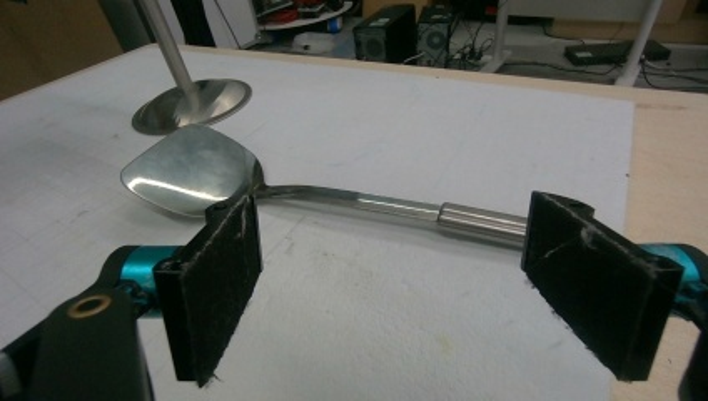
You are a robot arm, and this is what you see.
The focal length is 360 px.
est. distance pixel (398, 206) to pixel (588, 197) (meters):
0.132
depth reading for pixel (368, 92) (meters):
0.420
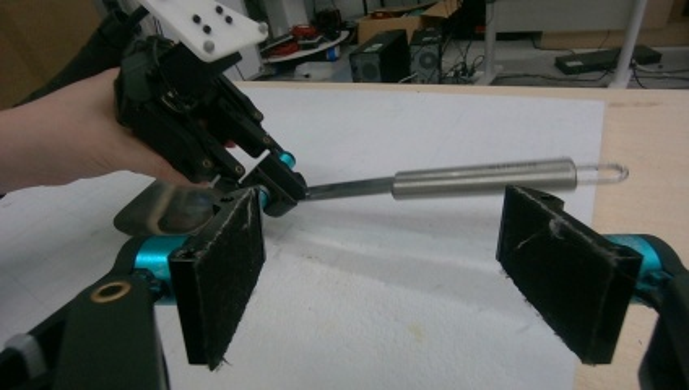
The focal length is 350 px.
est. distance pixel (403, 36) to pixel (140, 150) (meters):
1.848
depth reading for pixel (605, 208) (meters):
0.248
